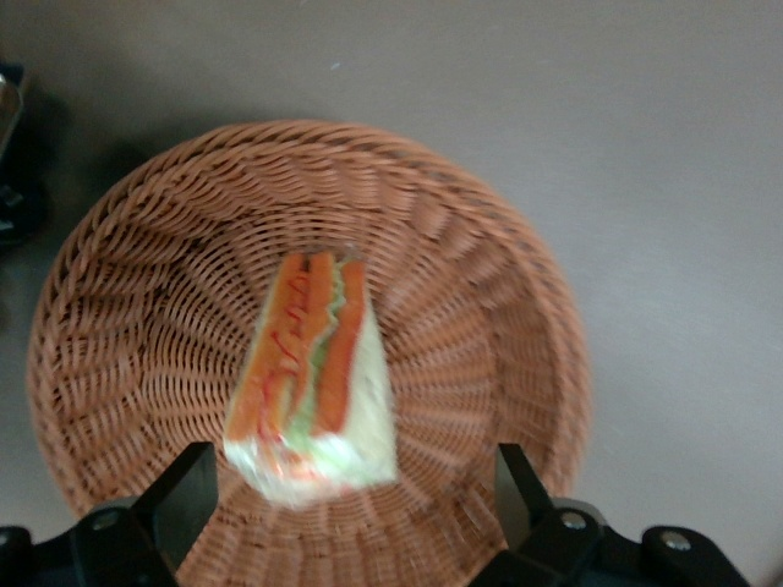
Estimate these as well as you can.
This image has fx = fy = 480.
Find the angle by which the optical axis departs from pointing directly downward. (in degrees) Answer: 12 degrees
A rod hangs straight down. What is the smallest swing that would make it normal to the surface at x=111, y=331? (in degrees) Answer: 54 degrees
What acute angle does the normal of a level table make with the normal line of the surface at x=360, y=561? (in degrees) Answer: 37 degrees
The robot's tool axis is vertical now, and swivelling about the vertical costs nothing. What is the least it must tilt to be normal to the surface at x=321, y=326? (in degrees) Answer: 52 degrees
